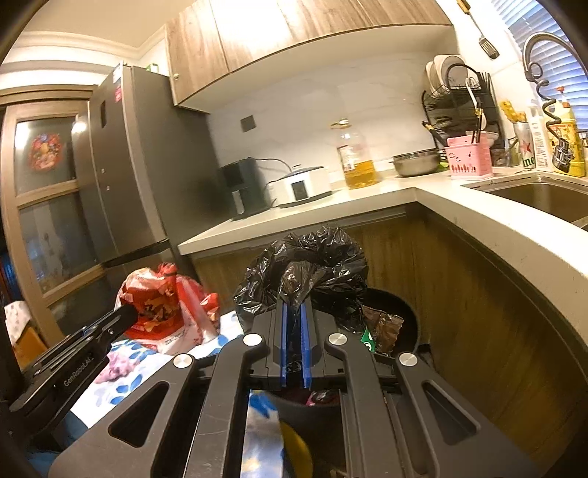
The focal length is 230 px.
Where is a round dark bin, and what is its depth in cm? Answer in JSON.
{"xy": [317, 424], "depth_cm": 17.7}
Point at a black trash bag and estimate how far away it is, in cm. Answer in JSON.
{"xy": [325, 263], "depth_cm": 14.3}
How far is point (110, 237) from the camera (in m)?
0.906
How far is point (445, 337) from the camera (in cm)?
54.4
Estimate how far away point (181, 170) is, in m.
1.018
